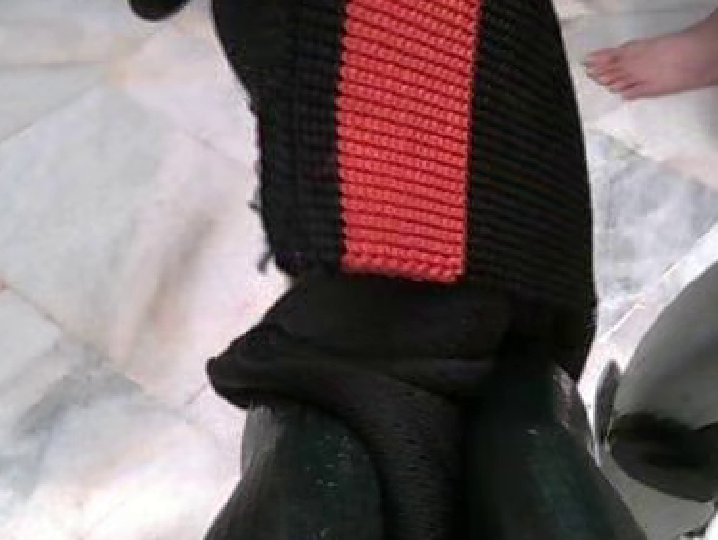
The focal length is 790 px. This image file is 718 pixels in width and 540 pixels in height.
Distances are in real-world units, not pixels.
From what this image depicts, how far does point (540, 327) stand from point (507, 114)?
0.075 ft

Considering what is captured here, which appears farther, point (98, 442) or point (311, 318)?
point (98, 442)

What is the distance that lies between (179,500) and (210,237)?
347 millimetres

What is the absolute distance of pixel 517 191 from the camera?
80mm

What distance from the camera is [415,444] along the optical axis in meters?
0.07

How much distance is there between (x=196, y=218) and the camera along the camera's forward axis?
1.04m

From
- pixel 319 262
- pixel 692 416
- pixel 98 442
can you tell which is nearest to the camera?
pixel 319 262

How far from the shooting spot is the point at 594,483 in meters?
0.06

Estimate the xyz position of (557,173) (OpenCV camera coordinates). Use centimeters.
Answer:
(2.1, -1.0, 8.4)

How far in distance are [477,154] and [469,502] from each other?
3.3 centimetres

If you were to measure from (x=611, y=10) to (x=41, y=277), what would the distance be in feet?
3.00

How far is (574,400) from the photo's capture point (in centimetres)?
8.0

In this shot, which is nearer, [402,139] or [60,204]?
[402,139]

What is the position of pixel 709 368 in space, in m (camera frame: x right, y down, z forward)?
(0.165, 0.046, 0.367)

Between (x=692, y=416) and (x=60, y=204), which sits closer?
(x=692, y=416)

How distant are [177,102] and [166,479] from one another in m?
0.56

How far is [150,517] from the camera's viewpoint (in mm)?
842

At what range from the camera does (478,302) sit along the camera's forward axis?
0.08 m

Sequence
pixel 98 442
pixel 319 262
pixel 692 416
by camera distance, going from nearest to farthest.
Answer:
pixel 319 262 < pixel 692 416 < pixel 98 442

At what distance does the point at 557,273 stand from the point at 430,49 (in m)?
0.03

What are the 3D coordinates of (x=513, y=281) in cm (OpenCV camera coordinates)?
(1.6, 0.1, 7.9)

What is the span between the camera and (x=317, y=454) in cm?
6.6

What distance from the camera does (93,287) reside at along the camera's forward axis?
0.99 meters
